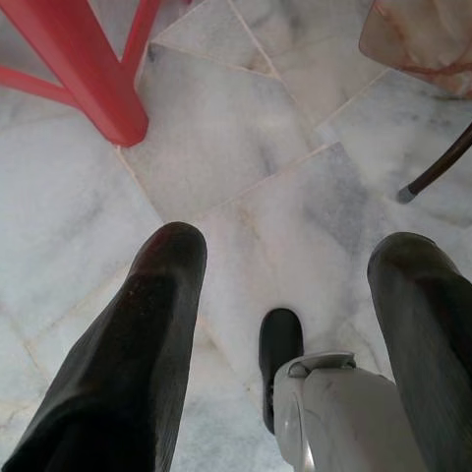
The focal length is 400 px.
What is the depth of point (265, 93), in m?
0.70
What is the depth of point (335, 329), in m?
0.65
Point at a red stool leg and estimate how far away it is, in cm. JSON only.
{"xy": [62, 29], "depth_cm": 42.4}
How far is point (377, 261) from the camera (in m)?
0.10
